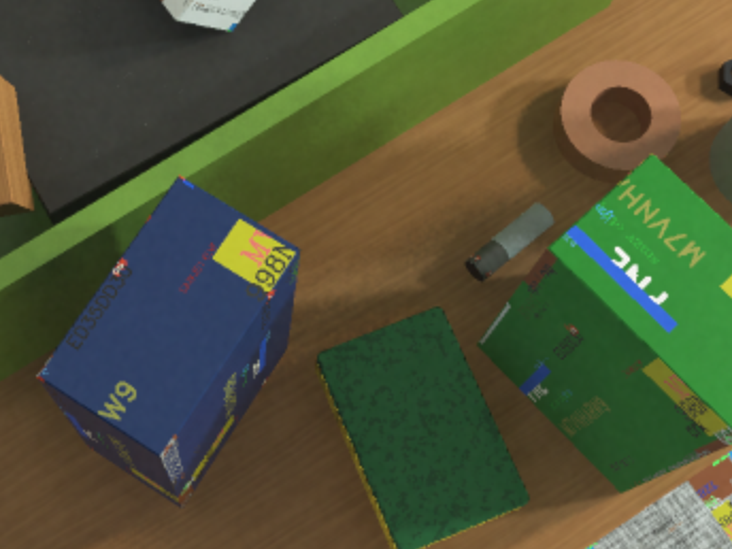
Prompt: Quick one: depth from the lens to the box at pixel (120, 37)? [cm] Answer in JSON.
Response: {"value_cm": 58.9}

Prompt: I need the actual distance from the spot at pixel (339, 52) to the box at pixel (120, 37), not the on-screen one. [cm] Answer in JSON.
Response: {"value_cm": 10.3}

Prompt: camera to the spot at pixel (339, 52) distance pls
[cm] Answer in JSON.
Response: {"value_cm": 60.0}

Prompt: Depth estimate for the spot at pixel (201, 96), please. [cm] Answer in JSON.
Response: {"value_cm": 58.8}

